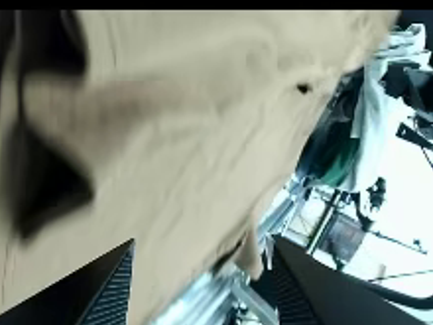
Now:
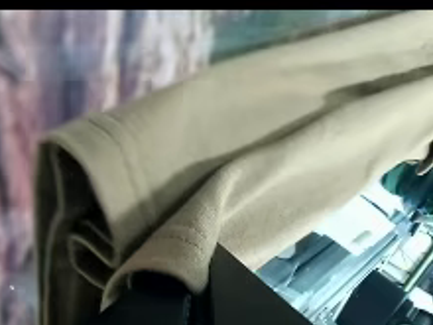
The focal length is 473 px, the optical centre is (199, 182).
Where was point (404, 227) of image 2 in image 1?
[298, 193]
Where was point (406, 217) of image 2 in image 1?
[299, 184]
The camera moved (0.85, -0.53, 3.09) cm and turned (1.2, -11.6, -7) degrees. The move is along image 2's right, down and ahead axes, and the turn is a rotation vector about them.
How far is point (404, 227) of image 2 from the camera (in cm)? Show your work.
Match in image 1: (298, 193)
Lens distortion: small
Corrected for the turn = (298, 193) rotated by (-1.2, 11.6, 7) degrees = (401, 223)
Parallax in y = 223 − 227 = -4 px, too small to triangulate
Estimated depth ≈ 95.3 cm
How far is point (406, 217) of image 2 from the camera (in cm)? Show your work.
Match in image 1: (299, 184)
Lens distortion: small
Corrected for the turn = (299, 184) rotated by (-1.2, 11.6, 7) degrees = (403, 214)
Parallax in x = 403 − 406 = -3 px, too small to triangulate
Estimated depth ≈ 92.4 cm
